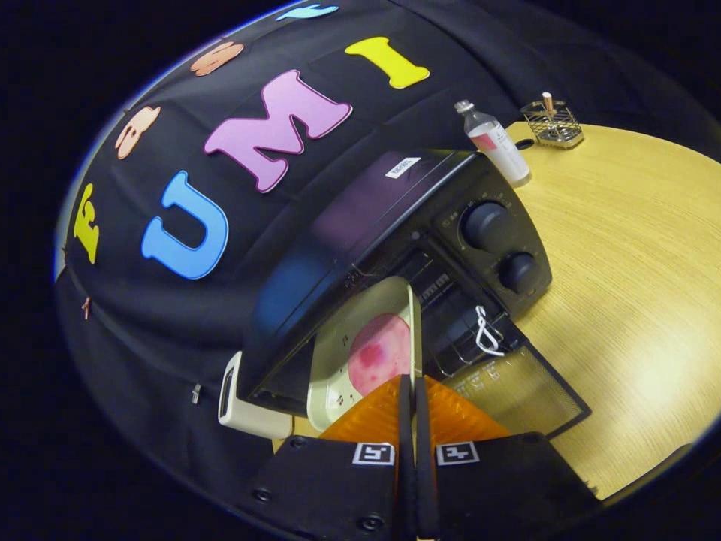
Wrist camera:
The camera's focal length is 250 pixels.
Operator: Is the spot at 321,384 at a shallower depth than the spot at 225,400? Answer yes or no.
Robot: yes
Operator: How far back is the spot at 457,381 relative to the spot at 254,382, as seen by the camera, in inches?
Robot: about 1.6 in
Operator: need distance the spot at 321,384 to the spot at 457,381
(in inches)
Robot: about 6.1 in
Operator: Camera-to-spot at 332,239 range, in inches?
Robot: about 8.3 in
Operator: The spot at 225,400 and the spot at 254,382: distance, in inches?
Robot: about 13.9 in
